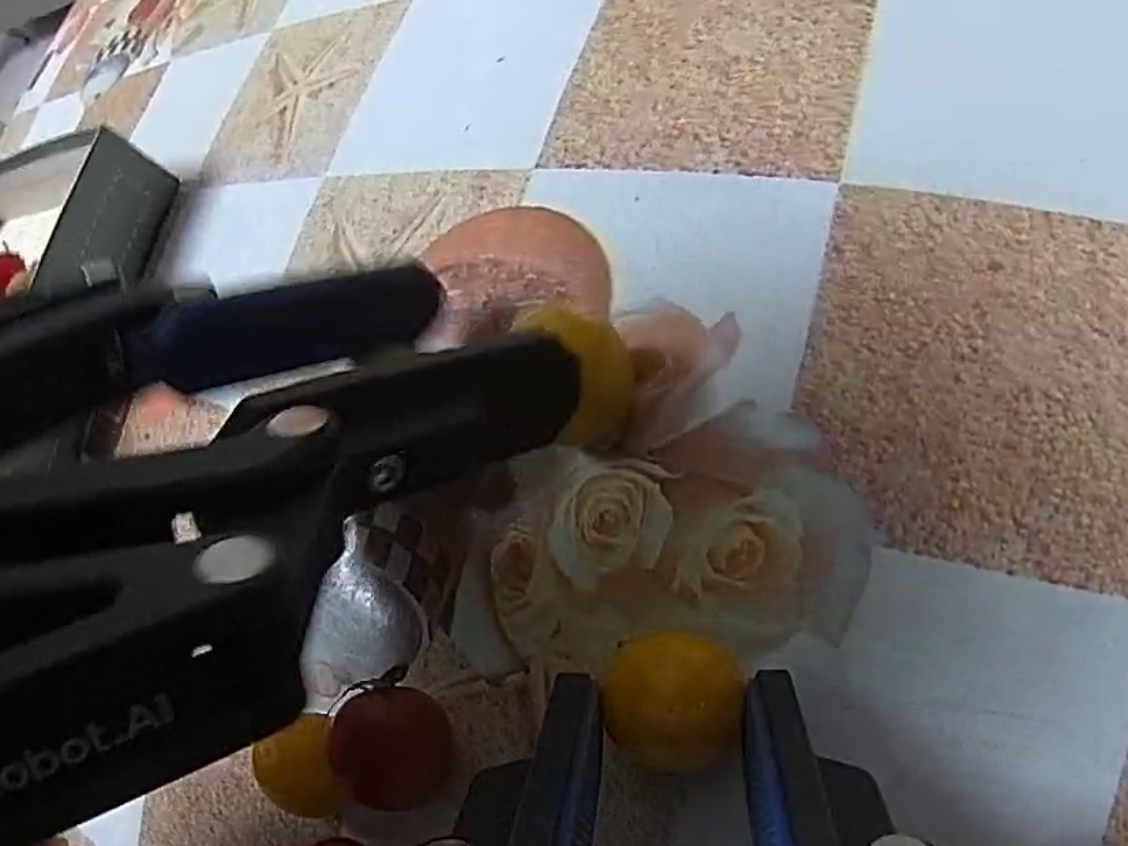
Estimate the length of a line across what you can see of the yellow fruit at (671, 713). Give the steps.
Actual span ≈ 2.0 cm
Edges: (671, 632), (671, 770)
Span in the image = 770 - 632 = 138 px
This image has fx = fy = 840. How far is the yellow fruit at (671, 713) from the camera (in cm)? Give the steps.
Depth = focal length × actual span / span in the image = 840 × 2.0 / 138 = 12.2 cm
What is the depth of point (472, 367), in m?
0.118
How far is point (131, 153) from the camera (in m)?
0.201
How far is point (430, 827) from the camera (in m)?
0.141
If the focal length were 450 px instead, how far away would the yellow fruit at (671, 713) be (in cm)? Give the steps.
Depth = focal length × actual span / span in the image = 450 × 2.0 / 138 = 6.5 cm
